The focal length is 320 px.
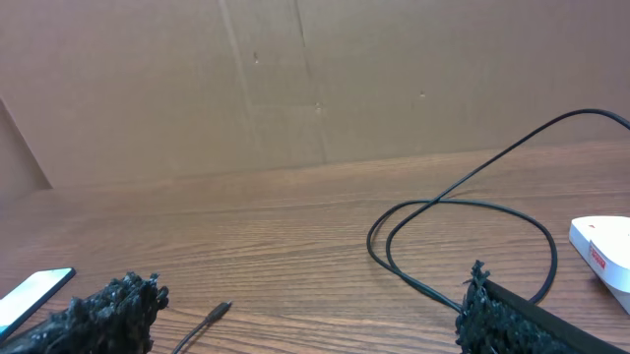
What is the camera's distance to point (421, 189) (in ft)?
1.622

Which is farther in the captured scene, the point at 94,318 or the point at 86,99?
the point at 86,99

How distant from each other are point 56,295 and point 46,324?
50.1 centimetres

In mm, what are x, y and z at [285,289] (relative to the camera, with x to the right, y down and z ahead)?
(-30, 129, 360)

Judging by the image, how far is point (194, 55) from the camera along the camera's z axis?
2.078 feet

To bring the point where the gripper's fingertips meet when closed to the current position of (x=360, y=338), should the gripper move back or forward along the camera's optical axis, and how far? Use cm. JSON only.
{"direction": "forward", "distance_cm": 19.1}

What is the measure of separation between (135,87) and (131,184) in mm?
252

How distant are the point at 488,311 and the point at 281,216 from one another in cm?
43.6

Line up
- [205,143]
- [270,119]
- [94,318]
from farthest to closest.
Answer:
[205,143] → [270,119] → [94,318]

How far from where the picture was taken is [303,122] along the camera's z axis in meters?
0.637

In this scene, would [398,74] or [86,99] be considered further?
[86,99]

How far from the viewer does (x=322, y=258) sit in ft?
1.297

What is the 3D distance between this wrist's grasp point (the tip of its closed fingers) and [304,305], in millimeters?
260

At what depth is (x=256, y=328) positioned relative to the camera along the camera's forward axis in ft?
1.046

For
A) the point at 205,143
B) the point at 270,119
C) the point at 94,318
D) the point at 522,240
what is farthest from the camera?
the point at 205,143

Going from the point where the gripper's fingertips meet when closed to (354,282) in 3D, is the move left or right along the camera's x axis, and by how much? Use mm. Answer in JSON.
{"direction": "right", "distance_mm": 47}

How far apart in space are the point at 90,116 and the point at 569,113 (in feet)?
3.223

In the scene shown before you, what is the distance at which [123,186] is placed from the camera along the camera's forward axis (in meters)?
0.801

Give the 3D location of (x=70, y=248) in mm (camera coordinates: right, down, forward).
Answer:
(-425, 128, 556)

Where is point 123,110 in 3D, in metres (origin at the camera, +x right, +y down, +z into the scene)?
(-0.434, -0.150, 0.730)

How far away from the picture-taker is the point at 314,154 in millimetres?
660

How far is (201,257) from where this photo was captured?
45.1 cm

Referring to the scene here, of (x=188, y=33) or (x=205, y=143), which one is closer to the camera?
(x=188, y=33)

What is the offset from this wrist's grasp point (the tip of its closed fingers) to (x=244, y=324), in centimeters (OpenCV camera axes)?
(-6.9, 11.8, 23.2)

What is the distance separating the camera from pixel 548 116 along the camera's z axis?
524 mm

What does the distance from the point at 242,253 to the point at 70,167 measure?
2.306 ft

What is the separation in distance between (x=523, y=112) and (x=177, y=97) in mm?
663
